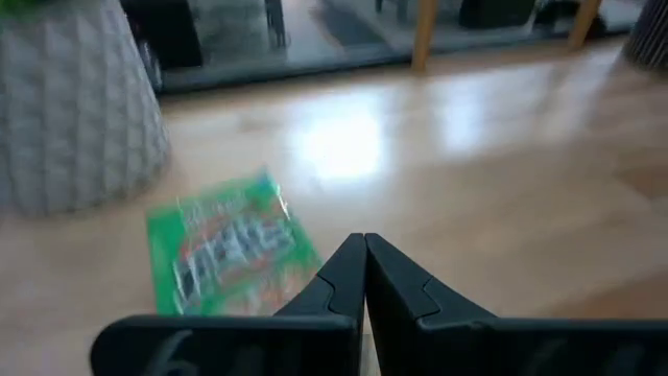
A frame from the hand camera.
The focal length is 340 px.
**Question:** Distance from the surface at [327, 271] to the surface at [543, 191] in cm?
**Answer:** 24.3

**Question:** Distance from the surface at [598, 28] to the surface at [60, 278] in cm?
**Answer:** 67.7

**Question:** Distance from the surface at [495, 41] to the surface at [323, 231] in cm?
**Answer:** 41.3

**Question:** By what amount is the surface at [543, 191] deeper than the surface at [60, 278] in cm?
**Answer:** 5.5

**Question:** Depth estimate for the surface at [323, 231], please. Give it in cm.
**Answer:** 22.9

**Question:** what depth is the surface at [495, 41] at
Give it in cm.
**Answer:** 47.3

**Question:** depth from camera for the surface at [451, 235]
Give it in cm.
**Answer:** 22.6

**Question:** From where the camera stands, is the surface at [327, 271] or the surface at [598, 28] closer?
**Answer:** surface at [327, 271]

